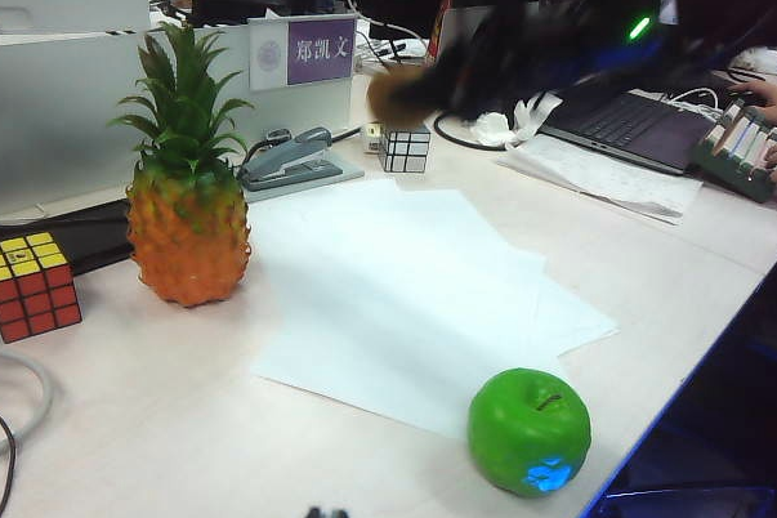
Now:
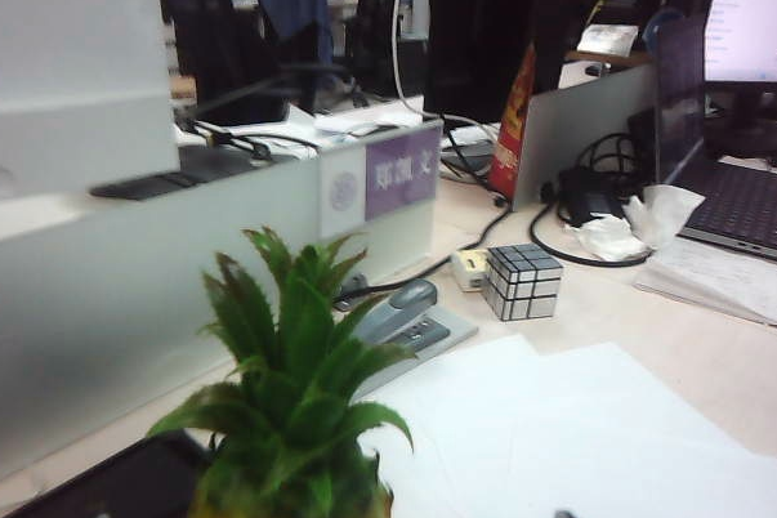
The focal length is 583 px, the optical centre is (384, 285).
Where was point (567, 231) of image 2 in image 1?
[465, 124]
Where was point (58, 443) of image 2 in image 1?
[56, 197]
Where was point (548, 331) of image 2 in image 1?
[415, 180]
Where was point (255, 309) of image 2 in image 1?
[164, 67]
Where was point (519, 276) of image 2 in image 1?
[397, 136]
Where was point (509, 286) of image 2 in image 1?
[390, 144]
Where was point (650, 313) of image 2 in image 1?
[496, 177]
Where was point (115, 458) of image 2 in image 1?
[93, 206]
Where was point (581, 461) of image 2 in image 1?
[398, 241]
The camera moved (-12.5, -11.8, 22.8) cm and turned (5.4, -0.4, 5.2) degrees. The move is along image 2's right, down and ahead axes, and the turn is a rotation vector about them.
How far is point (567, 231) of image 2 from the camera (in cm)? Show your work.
Match in image 1: (465, 124)
Lens distortion: small
With the camera's turn undone = (465, 124) rotated by (-5.4, 0.4, -5.2) degrees = (455, 175)
Disparity in x = 455 - 567 = -112 px
Pixels from centre = 455 - 384 = 71 px
Depth = (focal length * move right - pixels from centre * move ahead) / disparity = (583 * (-12.5) - 71 * 22.8) / (-112) = (-7287.5 - 1618.8) / (-112) = -8906.3 / (-112) = 79.5 cm
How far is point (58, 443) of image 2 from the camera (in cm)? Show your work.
Match in image 1: (56, 197)
Lens distortion: small
With the camera's turn undone = (56, 197) rotated by (-5.4, 0.4, -5.2) degrees = (60, 282)
Disparity in y = 282 - 443 = -161 px
Pixels from centre = 282 - 285 = -3 px
Depth = (focal length * move down - pixels from centre * move ahead) / disparity = (583 * (-11.8) - (-3) * 22.8) / (-161) = (-6879.4 - (-68.4)) / (-161) = -6811 / (-161) = 42.3 cm
